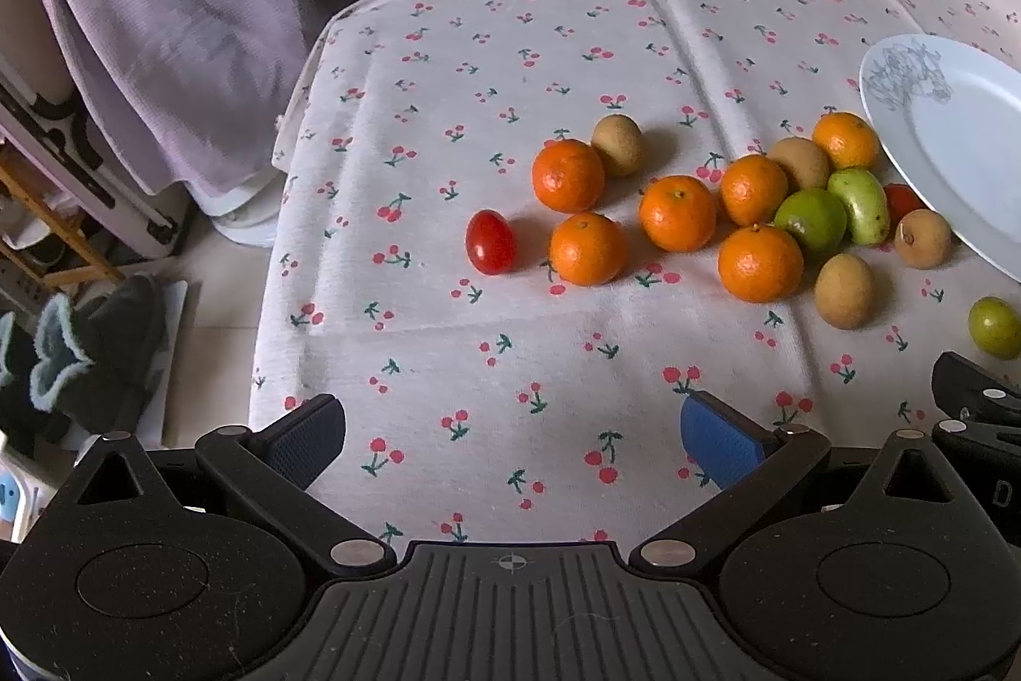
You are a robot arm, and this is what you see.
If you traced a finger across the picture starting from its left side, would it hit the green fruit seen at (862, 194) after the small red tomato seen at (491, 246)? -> yes
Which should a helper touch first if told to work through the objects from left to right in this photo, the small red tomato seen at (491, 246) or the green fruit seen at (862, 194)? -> the small red tomato
